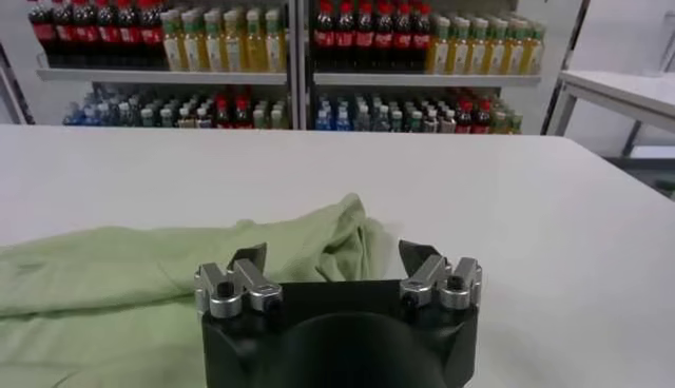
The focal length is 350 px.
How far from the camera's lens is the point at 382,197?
39.6 centimetres

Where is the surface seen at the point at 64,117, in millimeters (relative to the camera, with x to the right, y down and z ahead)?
(-1070, -312, 1340)

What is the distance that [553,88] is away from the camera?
4.280 feet

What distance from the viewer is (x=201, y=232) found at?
0.316m

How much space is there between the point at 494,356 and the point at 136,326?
23.8cm

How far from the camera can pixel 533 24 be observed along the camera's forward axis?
1283 mm

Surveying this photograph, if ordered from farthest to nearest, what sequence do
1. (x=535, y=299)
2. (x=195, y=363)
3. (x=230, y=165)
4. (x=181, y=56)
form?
(x=181, y=56) → (x=230, y=165) → (x=535, y=299) → (x=195, y=363)

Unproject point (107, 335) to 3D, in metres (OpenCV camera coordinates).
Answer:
(-0.153, 0.090, 0.226)

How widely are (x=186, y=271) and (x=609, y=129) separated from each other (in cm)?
274.8

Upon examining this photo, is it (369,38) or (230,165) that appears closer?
(230,165)

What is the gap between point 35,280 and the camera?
0.832 feet

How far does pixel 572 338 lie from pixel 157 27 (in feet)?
4.795

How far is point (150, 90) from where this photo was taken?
154.0 cm

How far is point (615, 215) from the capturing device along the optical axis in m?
0.382

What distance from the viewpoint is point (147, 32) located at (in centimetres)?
122.9

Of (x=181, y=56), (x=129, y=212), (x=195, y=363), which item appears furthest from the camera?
(x=181, y=56)

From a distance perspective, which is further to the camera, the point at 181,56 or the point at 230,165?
the point at 181,56

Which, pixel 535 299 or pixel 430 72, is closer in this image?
pixel 535 299

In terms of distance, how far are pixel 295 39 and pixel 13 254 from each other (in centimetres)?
104.0

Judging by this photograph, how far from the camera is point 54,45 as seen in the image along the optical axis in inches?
48.66

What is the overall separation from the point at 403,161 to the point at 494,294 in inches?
9.68

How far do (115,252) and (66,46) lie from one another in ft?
4.506

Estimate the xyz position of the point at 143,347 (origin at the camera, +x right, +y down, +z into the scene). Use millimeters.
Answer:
(-125, 95, 220)
